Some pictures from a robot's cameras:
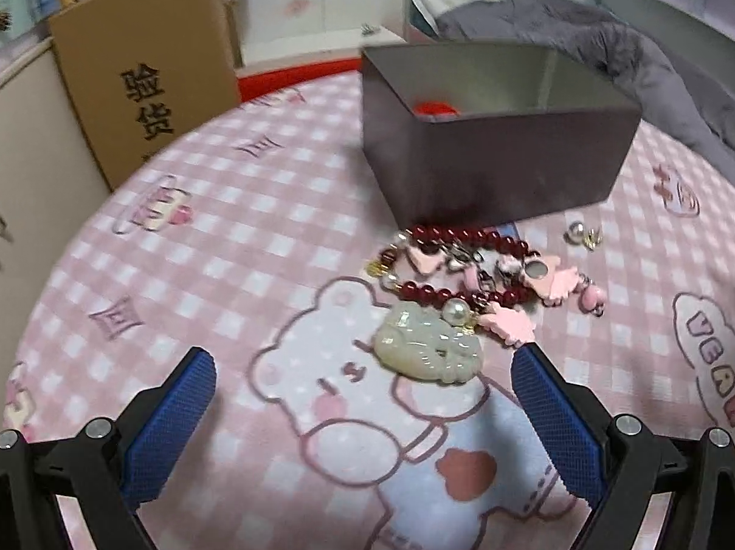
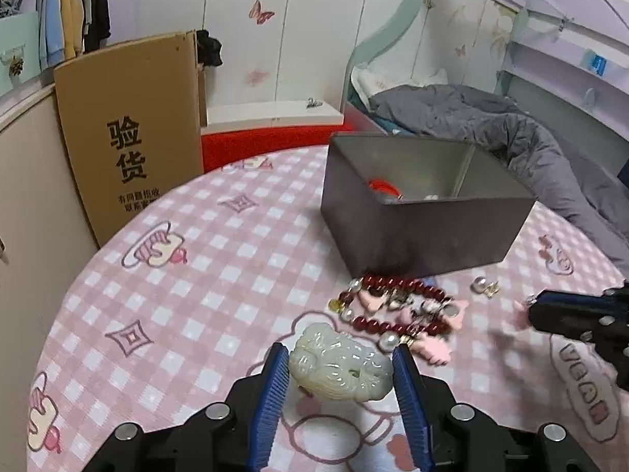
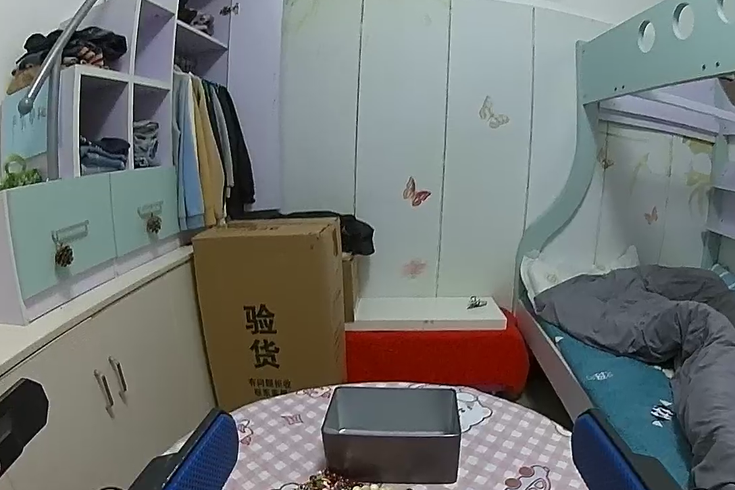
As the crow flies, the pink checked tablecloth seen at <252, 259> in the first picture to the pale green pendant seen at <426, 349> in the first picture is 9.3 centimeters.
